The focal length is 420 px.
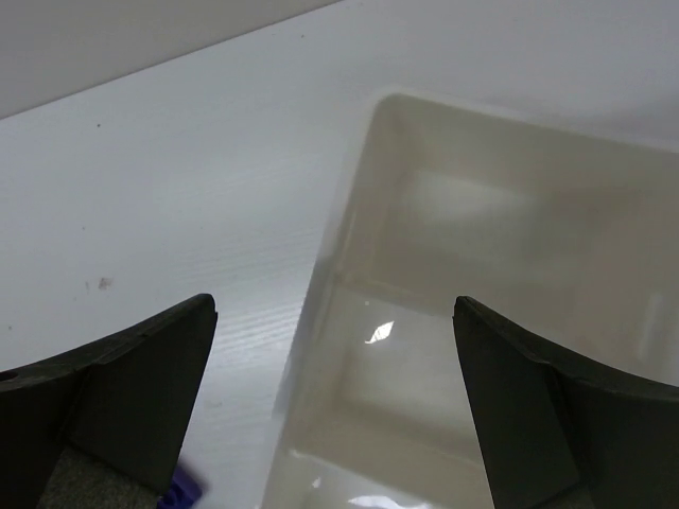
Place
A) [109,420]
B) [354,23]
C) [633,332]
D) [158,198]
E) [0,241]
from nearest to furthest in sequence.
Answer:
[109,420], [633,332], [354,23], [158,198], [0,241]

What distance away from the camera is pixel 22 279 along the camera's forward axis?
319 millimetres

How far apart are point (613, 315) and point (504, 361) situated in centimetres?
18.4

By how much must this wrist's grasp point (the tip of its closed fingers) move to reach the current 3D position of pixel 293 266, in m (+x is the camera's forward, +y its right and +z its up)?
(0.129, -0.031, 0.009)

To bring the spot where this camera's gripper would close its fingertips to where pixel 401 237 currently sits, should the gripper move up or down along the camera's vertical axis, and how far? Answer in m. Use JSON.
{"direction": "up", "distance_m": 0.028}

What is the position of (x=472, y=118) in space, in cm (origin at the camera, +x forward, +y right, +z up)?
(25.9, 7.7, 8.3)

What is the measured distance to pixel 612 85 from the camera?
0.245 metres

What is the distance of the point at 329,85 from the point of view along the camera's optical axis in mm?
277

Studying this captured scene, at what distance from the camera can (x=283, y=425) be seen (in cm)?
27.6

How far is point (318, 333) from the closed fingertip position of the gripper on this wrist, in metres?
0.129

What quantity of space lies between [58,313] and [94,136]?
13.6cm

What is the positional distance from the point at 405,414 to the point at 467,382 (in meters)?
0.143

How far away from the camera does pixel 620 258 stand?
242mm

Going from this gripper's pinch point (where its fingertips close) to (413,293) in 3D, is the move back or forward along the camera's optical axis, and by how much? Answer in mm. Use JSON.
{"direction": "forward", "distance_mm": 114}

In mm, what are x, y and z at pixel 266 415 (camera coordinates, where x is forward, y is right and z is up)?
(279, -55, -110)

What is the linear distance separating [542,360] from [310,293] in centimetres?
20.0

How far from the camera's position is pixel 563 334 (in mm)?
247

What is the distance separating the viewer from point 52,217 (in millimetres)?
315

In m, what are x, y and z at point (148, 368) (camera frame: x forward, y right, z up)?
(0.101, -0.049, -0.029)

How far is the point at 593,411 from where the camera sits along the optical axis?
0.064 meters

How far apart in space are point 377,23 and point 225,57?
0.108 metres

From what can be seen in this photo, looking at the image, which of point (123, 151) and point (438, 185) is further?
point (123, 151)

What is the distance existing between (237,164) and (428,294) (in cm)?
15.6

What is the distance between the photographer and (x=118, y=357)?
0.088m

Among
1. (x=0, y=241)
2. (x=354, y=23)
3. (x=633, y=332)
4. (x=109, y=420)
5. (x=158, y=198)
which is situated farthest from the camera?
(x=0, y=241)

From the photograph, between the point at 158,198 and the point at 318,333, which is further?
the point at 158,198
